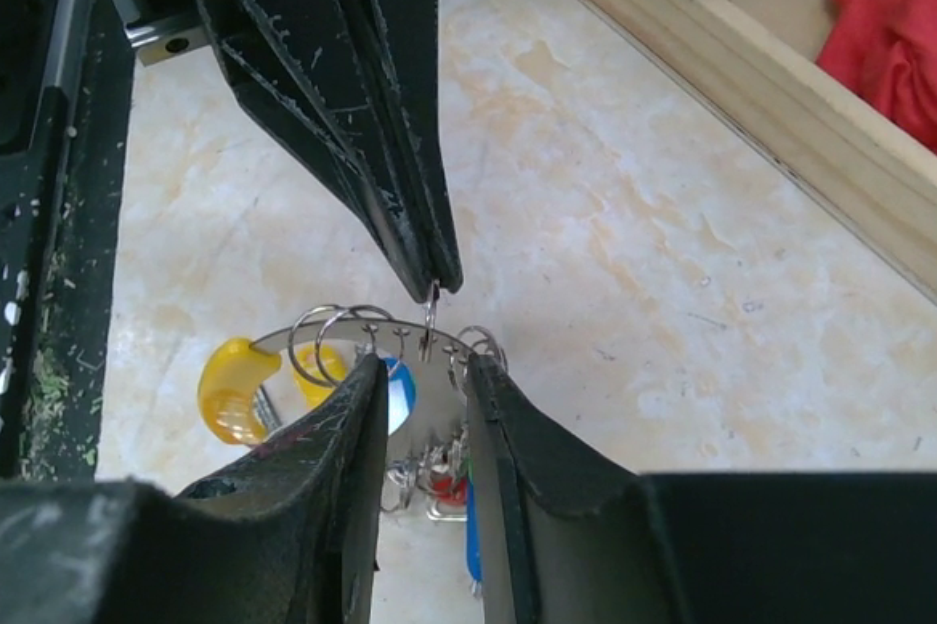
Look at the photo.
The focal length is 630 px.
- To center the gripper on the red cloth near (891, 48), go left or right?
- right
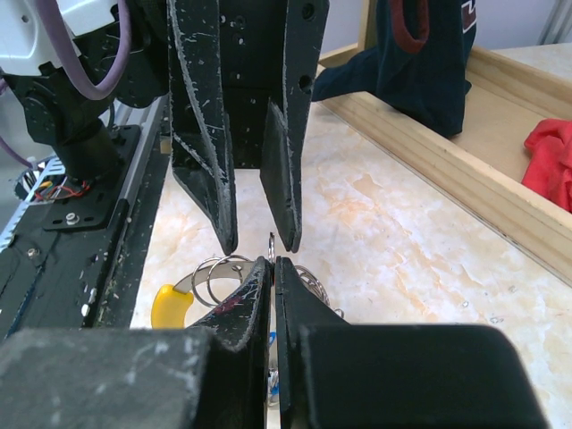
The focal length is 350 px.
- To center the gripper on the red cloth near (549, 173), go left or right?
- right
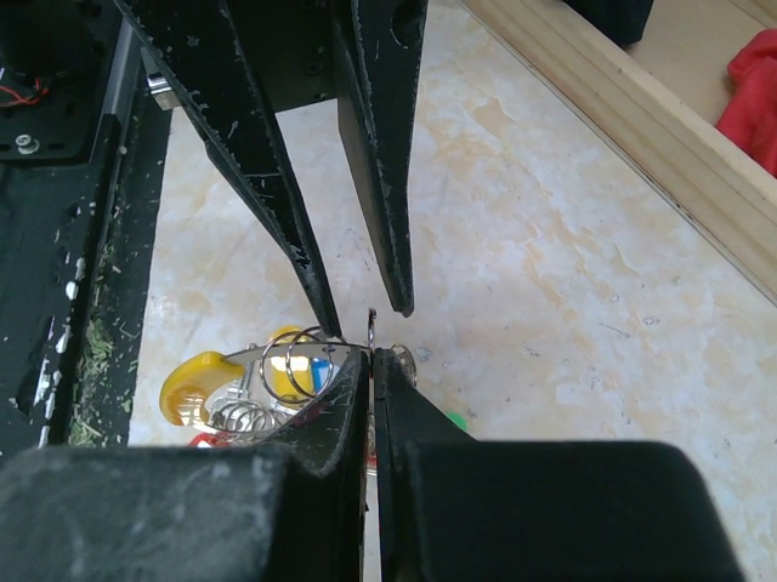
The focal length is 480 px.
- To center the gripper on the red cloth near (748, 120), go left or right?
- right
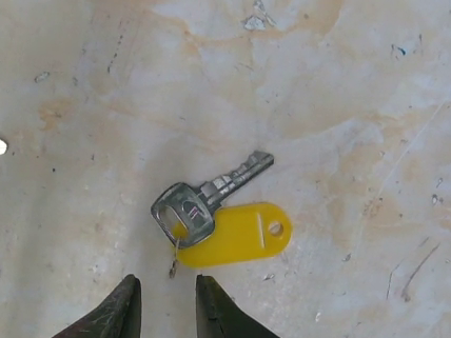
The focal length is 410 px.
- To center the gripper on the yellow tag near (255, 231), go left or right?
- right
